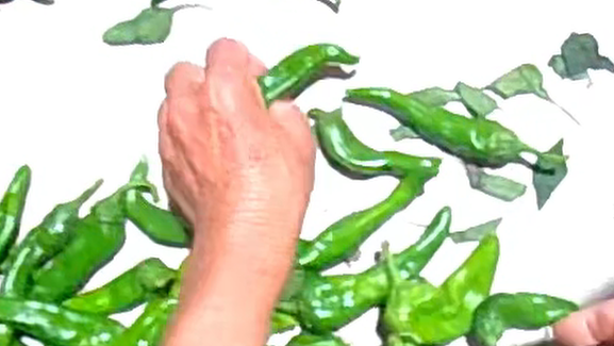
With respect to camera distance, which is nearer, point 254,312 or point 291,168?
point 254,312

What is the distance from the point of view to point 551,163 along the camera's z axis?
484 mm

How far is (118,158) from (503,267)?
24.7 centimetres

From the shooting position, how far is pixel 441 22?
19.94 inches

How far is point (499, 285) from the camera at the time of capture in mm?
491

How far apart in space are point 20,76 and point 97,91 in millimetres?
54

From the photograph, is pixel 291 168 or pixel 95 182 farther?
pixel 95 182

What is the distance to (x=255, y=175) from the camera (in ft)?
1.326

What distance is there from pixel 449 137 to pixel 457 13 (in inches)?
3.19

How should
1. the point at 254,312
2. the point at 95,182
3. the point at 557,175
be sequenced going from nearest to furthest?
the point at 254,312
the point at 557,175
the point at 95,182

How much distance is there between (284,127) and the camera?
17.27 inches

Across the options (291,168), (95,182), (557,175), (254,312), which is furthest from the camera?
(95,182)

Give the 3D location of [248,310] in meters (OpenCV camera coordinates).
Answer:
(-0.025, 0.058, 0.360)

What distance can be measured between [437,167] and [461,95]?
0.159 ft

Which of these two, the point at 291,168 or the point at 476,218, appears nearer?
the point at 291,168

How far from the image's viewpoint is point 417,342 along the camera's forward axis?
1.499 ft

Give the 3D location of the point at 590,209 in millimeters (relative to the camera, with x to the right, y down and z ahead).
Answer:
(168, 22, 485)

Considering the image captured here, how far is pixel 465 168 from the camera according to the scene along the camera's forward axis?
1.617 ft

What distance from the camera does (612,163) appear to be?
1.581 ft

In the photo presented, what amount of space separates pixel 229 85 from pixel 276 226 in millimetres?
85

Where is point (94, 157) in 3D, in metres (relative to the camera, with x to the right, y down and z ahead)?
(-0.134, -0.010, 0.540)

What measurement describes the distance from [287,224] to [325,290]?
0.096m

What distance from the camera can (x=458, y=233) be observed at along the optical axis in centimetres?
49.3
